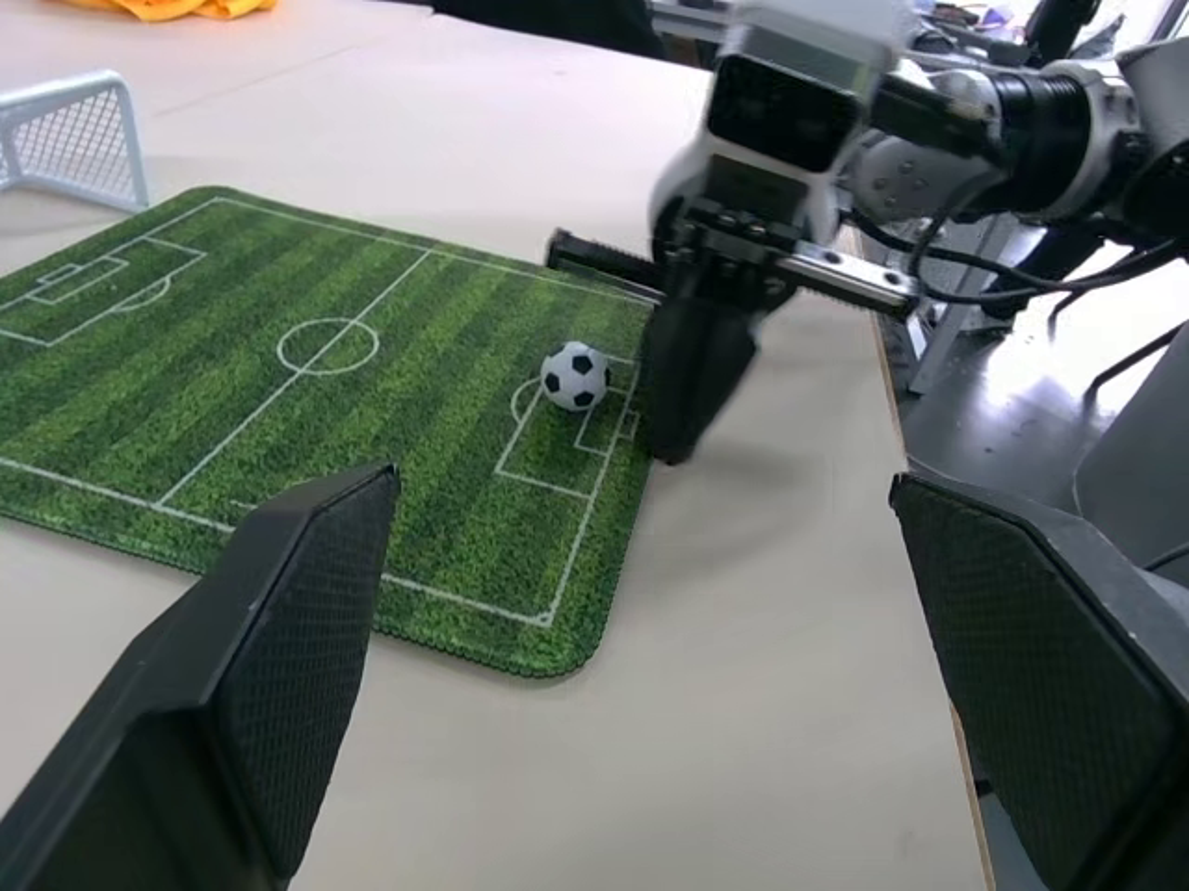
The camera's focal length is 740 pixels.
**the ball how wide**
22 millimetres

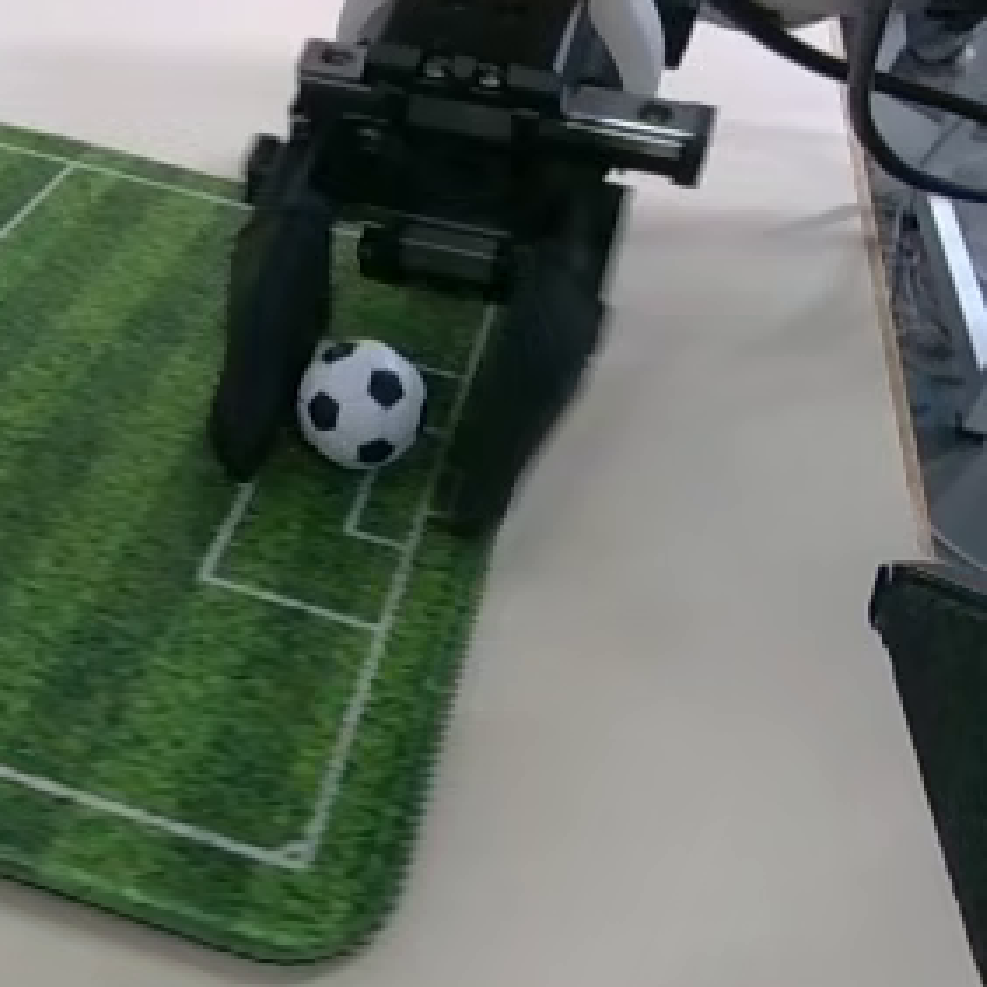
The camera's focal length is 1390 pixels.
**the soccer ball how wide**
22 millimetres

